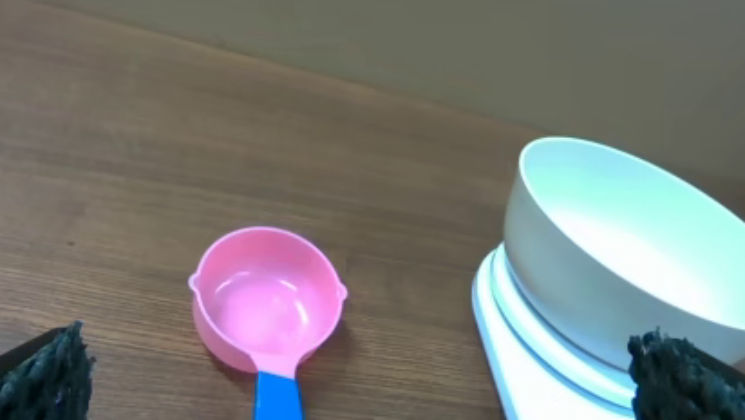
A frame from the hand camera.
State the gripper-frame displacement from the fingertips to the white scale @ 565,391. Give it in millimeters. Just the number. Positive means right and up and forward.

[100, -174, 151]

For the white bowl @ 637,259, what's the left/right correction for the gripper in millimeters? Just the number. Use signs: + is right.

180

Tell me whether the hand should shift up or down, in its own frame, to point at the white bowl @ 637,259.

down

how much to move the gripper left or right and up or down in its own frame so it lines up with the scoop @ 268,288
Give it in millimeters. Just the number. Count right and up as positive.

[-59, -137]

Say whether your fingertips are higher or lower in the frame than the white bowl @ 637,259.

lower

